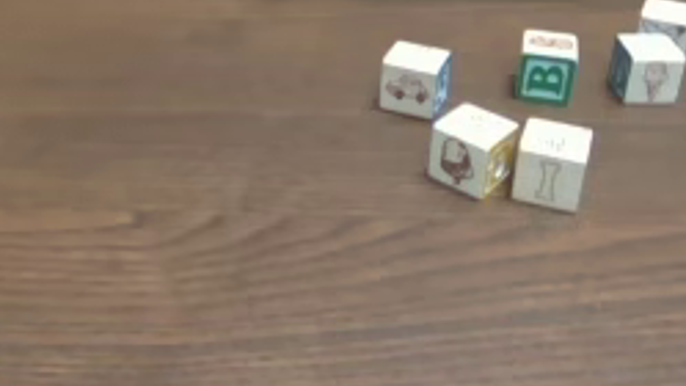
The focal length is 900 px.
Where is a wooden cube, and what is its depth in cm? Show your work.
Location: (475, 133)
Edge pixels: (466, 193), (477, 108)
Size in the image = sqrt((477 - 466)^2 + (193 - 108)^2) = 86 px
Physical size: about 4.0 cm
Distance from the camera = focal length * physical size / size in the image = 900 * 4.0 / 86 = 41.9 cm
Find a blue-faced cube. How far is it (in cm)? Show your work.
Location: (546, 48)
Edge pixels: (542, 103), (552, 32)
Size in the image = sqrt((552 - 542)^2 + (103 - 32)^2) = 72 px
Physical size: about 4.0 cm
Distance from the camera = focal length * physical size / size in the image = 900 * 4.0 / 72 = 50.0 cm
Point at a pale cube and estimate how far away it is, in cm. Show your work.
Location: (552, 144)
Edge pixels: (543, 204), (558, 125)
Size in the image = sqrt((558 - 543)^2 + (204 - 125)^2) = 80 px
Physical size: about 3.6 cm
Distance from the camera = focal length * physical size / size in the image = 900 * 3.6 / 80 = 40.5 cm
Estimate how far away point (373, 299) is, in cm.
35.7
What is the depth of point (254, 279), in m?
0.364
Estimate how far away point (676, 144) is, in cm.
46.8
